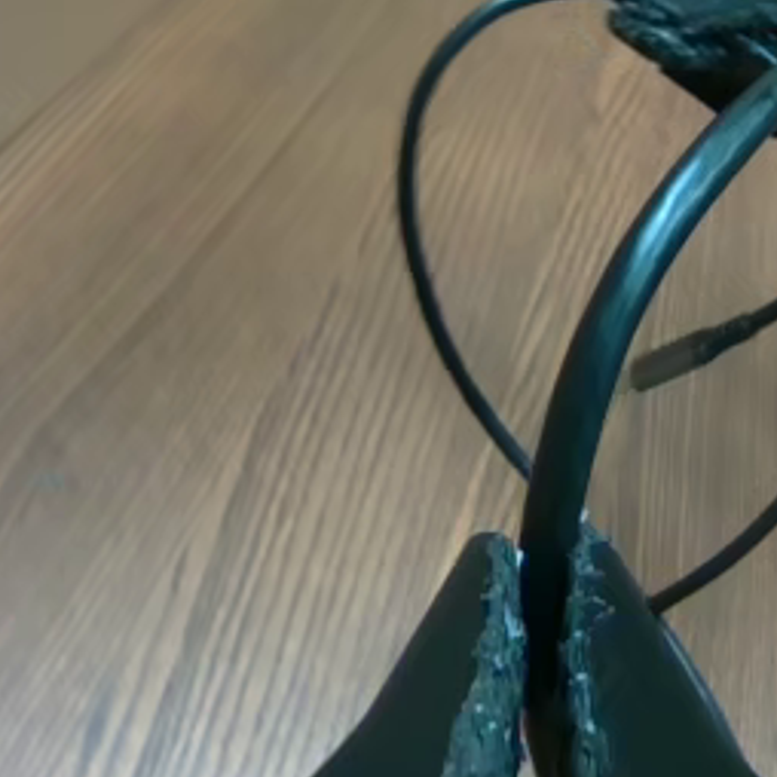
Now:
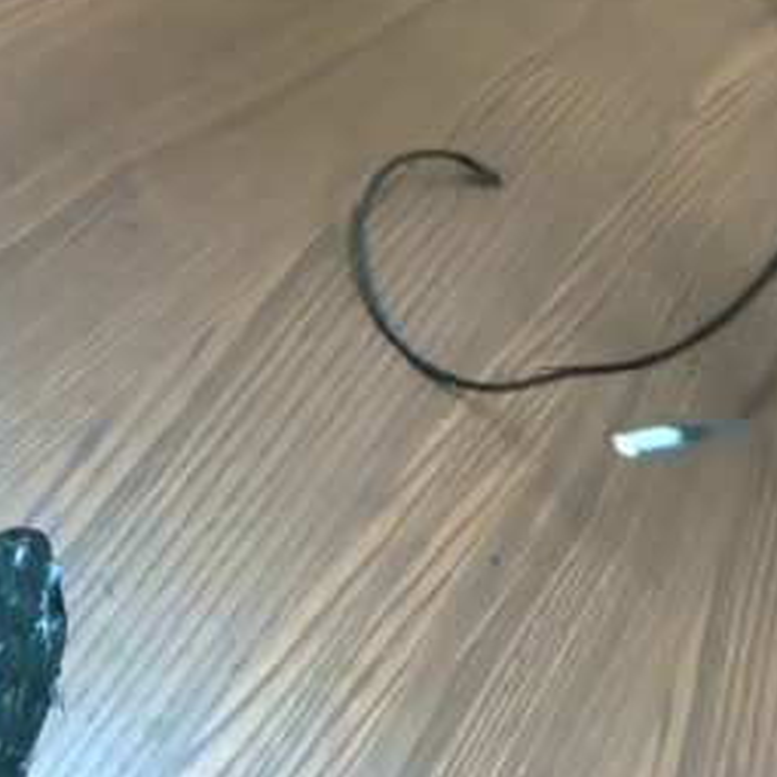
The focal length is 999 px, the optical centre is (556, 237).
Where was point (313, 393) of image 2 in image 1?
[309, 573]
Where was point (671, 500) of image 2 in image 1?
[709, 525]
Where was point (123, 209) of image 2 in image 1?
[57, 468]
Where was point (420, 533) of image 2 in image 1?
hidden
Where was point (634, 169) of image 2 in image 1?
[559, 199]
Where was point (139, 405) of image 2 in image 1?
[135, 665]
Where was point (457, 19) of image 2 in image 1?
[332, 126]
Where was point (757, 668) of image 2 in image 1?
out of view
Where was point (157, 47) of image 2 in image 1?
[40, 287]
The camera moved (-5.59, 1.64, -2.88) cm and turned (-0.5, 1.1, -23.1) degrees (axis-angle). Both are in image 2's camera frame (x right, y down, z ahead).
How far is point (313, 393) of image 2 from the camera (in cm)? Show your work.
Same point in image 1: (309, 573)
Lens distortion: small
Corrected for the turn = (309, 573) rotated by (0.5, -1.1, 23.1) degrees = (179, 438)
Shift in x = 179 − 313 = -134 px
Pixels from centre = 179 − 556 = -377 px
Depth = (focal length × move right − pixels from centre × move ahead) ÷ shift = (999 × (-5.59) − (-377) × (-2.88)) ÷ (-134) = (-5584.41 − 1085.76) ÷ (-134) = -6670.17 ÷ (-134) = 49.8 cm
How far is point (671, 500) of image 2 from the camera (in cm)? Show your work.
Same point in image 1: (709, 525)
Lens distortion: small
Corrected for the turn = (709, 525) rotated by (0.5, -1.1, 23.1) degrees = (567, 548)
Shift in x = 567 − 671 = -104 px
Pixels from centre = 567 − 556 = 11 px
Depth = (focal length × move right − pixels from centre × move ahead) ÷ shift = (999 × (-5.59) − 11 × (-2.88)) ÷ (-104) = (-5584.41 − (-31.68)) ÷ (-104) = -5552.73 ÷ (-104) = 53.4 cm
